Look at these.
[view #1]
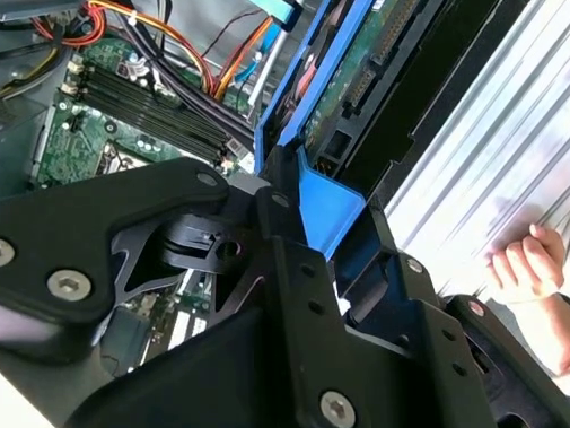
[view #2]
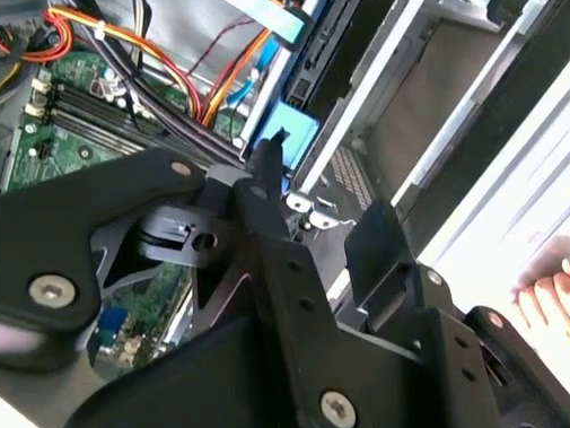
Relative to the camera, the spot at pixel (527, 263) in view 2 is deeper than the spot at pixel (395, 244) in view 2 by 0.308 metres.
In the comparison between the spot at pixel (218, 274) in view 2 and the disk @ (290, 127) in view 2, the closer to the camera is the spot at pixel (218, 274) in view 2.
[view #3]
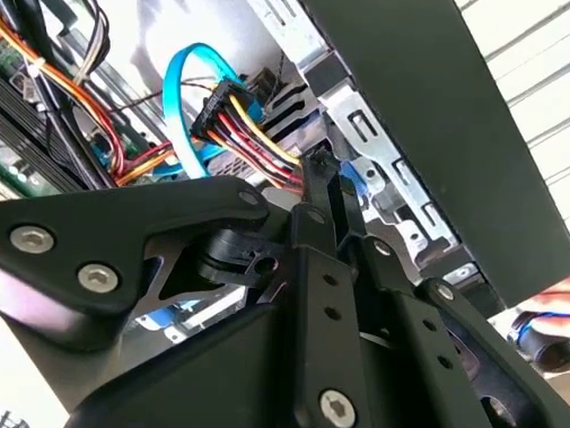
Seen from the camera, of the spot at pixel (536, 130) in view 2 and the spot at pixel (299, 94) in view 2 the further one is the spot at pixel (536, 130) in view 2.
